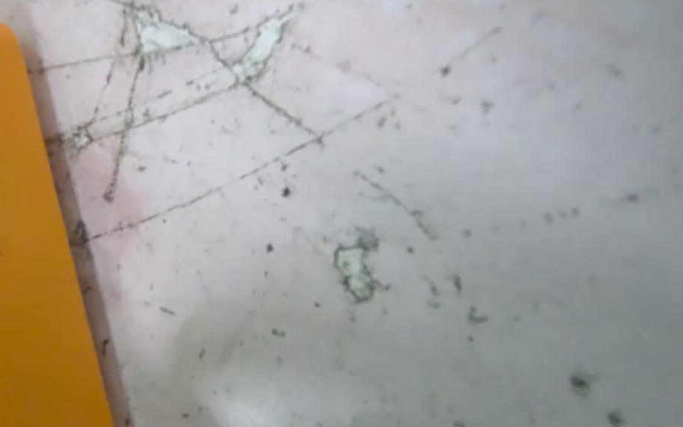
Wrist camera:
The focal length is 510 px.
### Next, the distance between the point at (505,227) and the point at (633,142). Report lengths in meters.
0.022 m

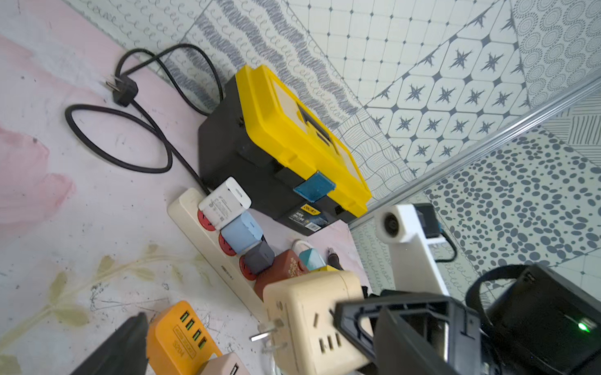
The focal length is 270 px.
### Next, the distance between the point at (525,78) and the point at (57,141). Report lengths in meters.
1.010 m

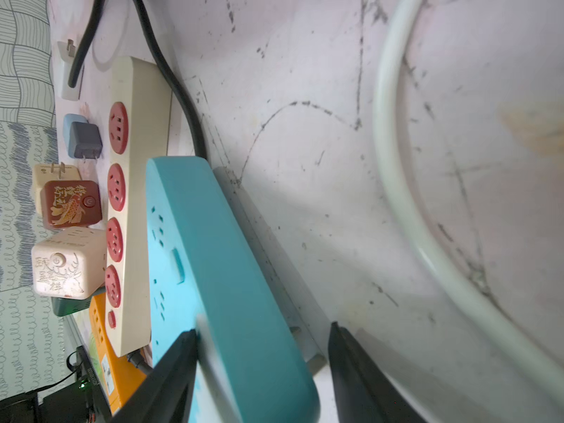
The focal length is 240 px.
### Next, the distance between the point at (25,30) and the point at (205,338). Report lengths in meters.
0.740 m

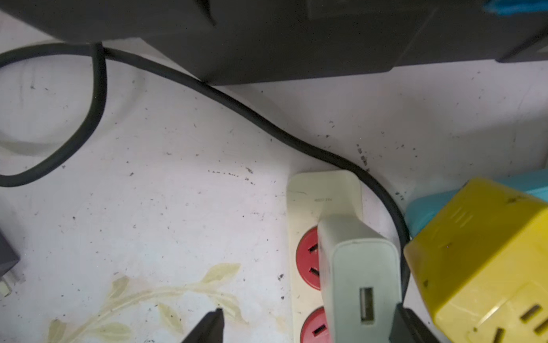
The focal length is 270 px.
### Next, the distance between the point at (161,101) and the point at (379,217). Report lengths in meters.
0.172 m

